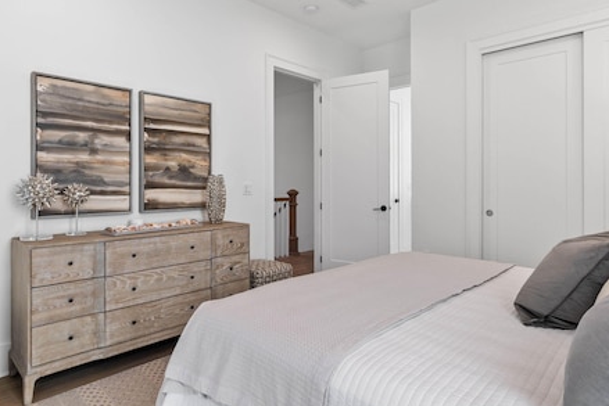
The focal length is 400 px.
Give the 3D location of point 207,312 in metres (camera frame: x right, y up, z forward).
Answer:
(-0.38, -0.42, 1.54)

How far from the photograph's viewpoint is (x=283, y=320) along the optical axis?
1416 mm

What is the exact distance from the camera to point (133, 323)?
7.88ft

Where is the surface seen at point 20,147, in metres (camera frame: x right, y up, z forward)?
(-1.69, 0.33, 2.25)

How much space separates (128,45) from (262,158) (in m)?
1.51

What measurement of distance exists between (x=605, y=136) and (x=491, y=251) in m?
1.18

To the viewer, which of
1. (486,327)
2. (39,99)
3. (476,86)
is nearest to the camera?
(486,327)

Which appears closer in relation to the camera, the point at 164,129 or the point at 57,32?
the point at 57,32

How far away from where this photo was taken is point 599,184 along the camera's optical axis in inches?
119

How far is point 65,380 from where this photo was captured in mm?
2309

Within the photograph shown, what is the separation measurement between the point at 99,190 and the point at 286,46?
237 centimetres

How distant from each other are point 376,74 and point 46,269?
131 inches

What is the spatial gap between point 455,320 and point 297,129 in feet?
17.2

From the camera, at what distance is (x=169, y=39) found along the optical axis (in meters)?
2.99

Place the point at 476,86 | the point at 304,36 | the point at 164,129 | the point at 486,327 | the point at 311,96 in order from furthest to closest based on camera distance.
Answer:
the point at 311,96
the point at 304,36
the point at 476,86
the point at 164,129
the point at 486,327

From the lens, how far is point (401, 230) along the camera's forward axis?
5.49 m

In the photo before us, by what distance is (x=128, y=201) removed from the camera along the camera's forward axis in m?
2.75

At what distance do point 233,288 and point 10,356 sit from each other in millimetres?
1419

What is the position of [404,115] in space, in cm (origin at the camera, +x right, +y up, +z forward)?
(132, 119, 545)

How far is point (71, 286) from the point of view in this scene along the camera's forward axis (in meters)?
2.12

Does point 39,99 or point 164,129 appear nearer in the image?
point 39,99

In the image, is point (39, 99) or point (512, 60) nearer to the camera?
point (39, 99)

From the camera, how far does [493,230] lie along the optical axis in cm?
354
